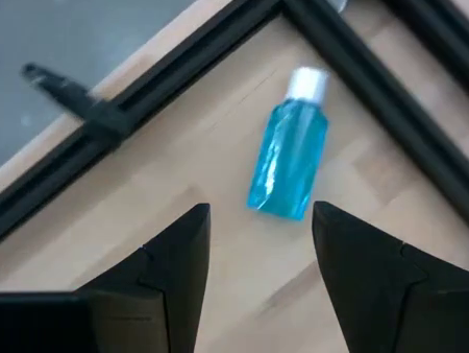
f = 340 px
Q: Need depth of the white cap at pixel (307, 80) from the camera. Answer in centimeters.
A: 20.9 centimeters
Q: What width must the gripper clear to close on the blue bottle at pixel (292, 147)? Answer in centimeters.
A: 3.7 centimeters
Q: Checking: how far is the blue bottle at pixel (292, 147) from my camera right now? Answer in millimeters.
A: 205 millimeters
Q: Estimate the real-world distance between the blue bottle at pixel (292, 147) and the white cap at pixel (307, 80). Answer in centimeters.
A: 4.3 centimeters
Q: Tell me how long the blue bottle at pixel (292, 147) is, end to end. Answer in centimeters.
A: 9.1 centimeters
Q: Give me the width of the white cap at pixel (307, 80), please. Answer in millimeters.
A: 23 millimeters
